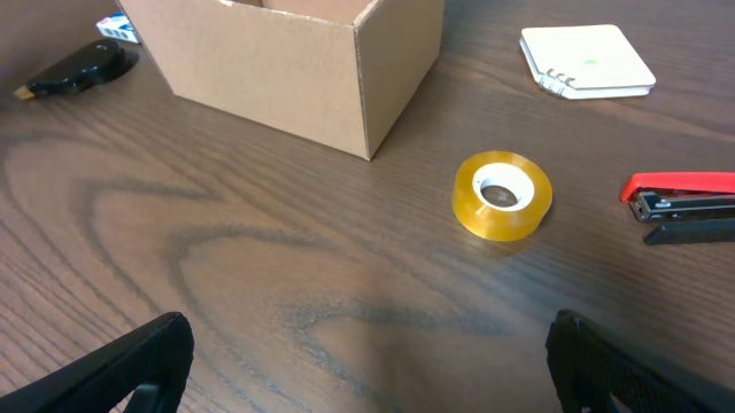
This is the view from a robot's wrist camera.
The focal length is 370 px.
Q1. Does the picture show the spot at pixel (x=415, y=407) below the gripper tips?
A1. Yes

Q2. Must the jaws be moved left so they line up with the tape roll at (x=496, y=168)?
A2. No

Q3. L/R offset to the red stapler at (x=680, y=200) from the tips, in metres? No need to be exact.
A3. right by 0.18

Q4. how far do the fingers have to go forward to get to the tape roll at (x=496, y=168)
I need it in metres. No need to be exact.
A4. 0.15

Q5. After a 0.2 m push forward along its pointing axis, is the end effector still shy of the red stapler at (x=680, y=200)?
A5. No

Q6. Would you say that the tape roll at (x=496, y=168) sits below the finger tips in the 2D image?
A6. No

